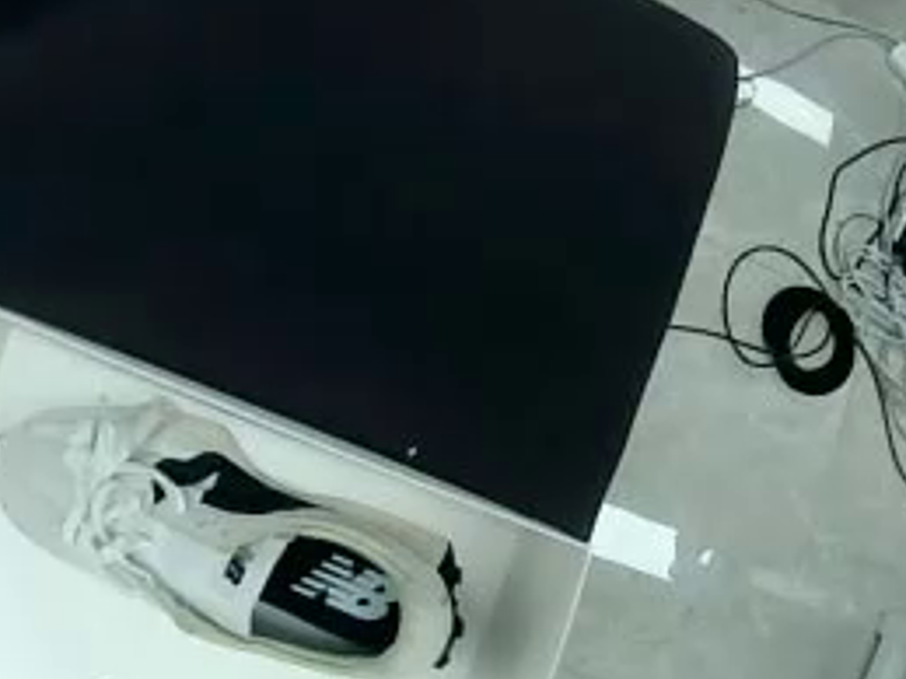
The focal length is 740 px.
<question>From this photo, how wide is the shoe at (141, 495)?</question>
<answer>3.5 in</answer>
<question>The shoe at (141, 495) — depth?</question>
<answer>Its depth is about 14.7 in.</answer>
